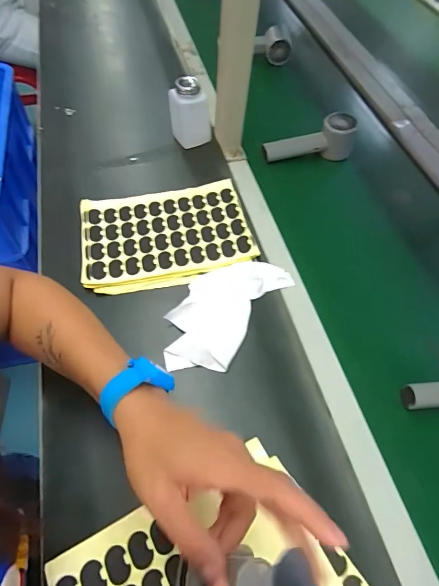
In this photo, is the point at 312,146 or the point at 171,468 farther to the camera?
the point at 312,146

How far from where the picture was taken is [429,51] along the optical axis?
107.0cm

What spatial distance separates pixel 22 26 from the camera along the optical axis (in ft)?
3.872

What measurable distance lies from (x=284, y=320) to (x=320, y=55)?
690 millimetres

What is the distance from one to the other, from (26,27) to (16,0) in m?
0.080

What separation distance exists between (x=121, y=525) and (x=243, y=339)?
22.3cm

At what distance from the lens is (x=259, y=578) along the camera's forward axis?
19.2cm

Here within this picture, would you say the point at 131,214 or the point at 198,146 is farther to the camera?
the point at 198,146

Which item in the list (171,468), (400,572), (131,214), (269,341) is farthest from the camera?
(131,214)

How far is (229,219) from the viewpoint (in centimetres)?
52.4

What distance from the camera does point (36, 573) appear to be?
1.013 feet

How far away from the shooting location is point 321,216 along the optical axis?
604 mm

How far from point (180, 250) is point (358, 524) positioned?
1.213 feet

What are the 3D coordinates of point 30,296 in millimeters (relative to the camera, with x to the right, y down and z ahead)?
(-173, 3, 329)

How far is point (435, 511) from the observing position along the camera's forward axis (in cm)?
63.7

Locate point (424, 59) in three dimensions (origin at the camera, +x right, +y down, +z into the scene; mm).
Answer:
(620, -703, 1083)

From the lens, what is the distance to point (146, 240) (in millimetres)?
506

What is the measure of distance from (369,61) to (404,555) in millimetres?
934

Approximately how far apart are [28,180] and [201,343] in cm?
70.1

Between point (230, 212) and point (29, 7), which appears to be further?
point (29, 7)

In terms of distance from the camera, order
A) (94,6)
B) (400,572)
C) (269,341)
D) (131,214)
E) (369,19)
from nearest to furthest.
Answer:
(400,572) < (269,341) < (131,214) < (94,6) < (369,19)

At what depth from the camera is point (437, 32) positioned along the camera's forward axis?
3.416 ft

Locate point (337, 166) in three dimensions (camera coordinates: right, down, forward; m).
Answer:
(0.204, -0.220, 0.624)
